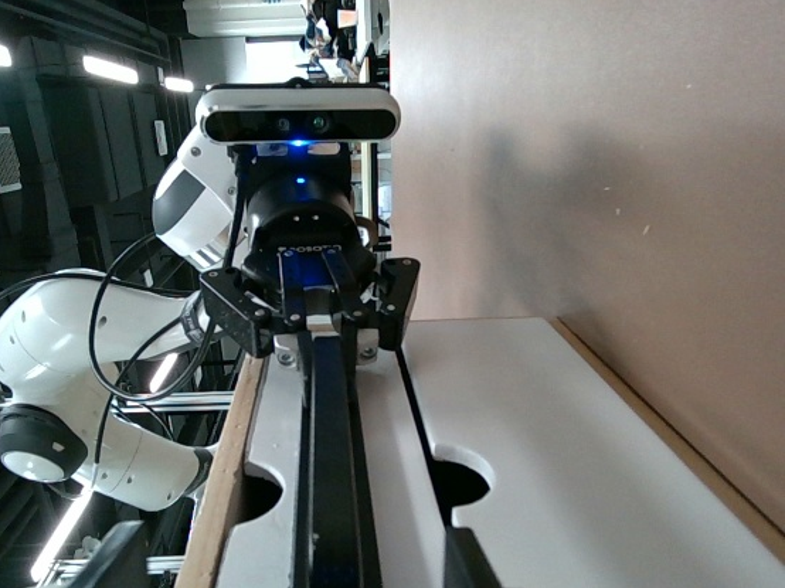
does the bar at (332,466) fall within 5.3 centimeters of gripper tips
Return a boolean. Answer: true
